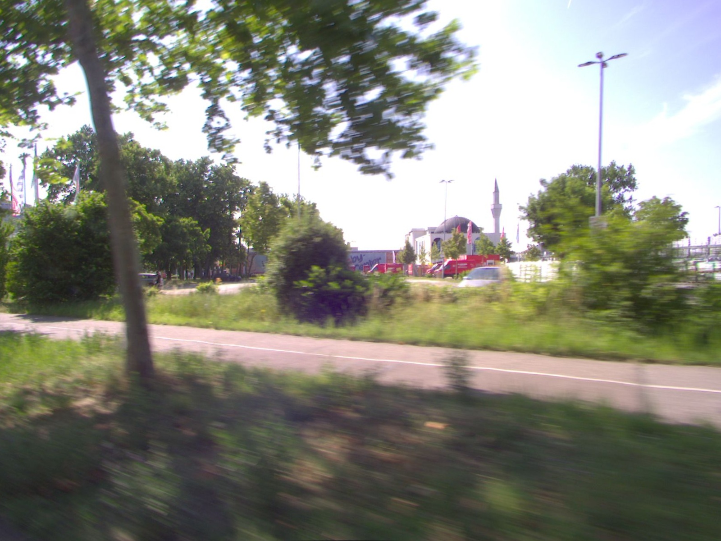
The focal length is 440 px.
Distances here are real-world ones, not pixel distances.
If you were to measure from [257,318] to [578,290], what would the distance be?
8787mm

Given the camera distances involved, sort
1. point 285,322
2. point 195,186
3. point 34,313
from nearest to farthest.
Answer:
point 285,322 → point 34,313 → point 195,186

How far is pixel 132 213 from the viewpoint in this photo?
4901mm

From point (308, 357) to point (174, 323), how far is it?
736cm

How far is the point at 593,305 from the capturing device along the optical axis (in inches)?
380

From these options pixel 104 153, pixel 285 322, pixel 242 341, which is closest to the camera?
pixel 104 153

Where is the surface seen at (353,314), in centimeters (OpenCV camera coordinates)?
(-20, 113, 1185)

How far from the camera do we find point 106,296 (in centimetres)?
2079

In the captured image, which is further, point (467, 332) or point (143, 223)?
point (143, 223)

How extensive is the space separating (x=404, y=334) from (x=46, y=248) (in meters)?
16.9

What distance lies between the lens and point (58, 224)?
18.3 m

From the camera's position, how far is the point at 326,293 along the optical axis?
479 inches

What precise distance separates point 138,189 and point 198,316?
158ft

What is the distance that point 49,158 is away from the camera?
752 centimetres

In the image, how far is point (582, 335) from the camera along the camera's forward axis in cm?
829

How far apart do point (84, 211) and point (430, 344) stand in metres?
17.2

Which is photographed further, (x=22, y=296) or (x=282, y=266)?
(x=22, y=296)

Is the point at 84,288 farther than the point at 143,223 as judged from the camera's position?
No

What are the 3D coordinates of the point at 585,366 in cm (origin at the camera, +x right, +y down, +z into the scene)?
(366, 151, 734)

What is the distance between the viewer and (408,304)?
13.1 m

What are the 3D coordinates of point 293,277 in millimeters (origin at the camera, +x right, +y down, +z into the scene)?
(-2080, 196, 13613)

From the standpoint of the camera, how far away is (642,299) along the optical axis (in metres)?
9.00

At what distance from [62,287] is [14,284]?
353 cm
